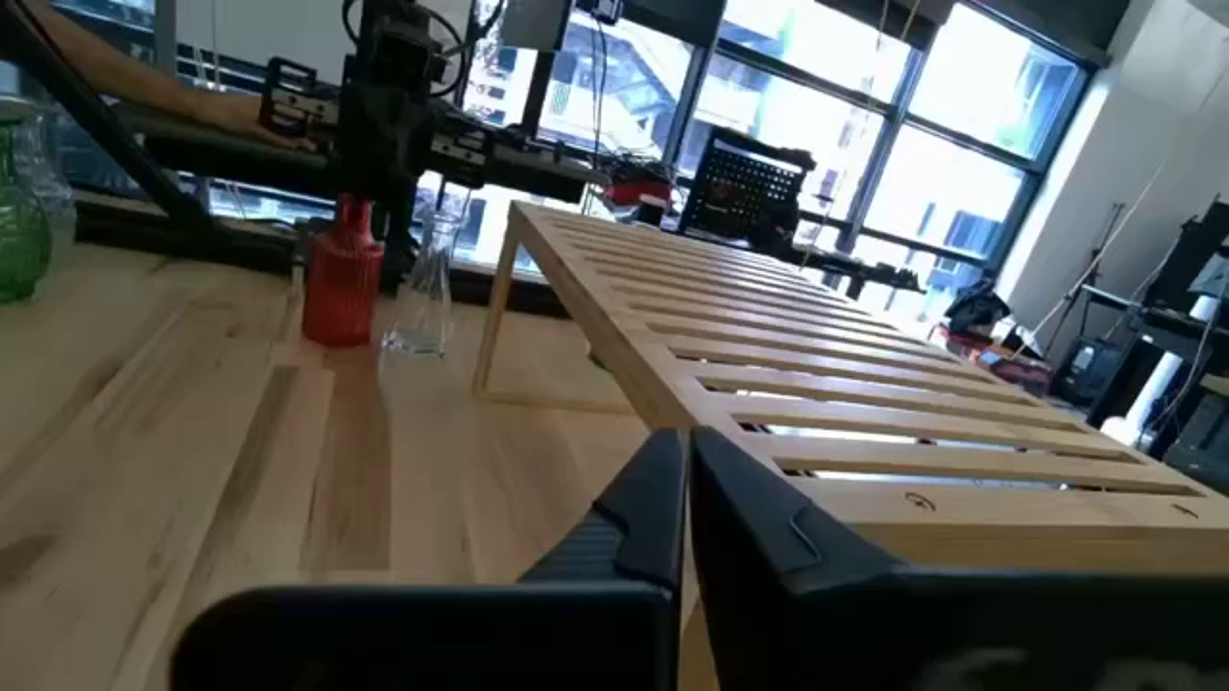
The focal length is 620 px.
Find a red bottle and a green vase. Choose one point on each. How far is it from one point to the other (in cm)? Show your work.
Red bottle: at (348, 252), depth ≈ 52.6 cm
Green vase: at (24, 219), depth ≈ 45.4 cm
Difference across the image ≈ 20.9 cm
Depth difference = 52.6 - 45.4 = 7.2 cm
Straight-line distance = sqrt(difference across the image^2 + depth difference^2) = sqrt(20.9^2 + 7.2^2) = 22.1 cm
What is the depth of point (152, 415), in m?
0.39
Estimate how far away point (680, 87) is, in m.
3.83
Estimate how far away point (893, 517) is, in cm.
16.6
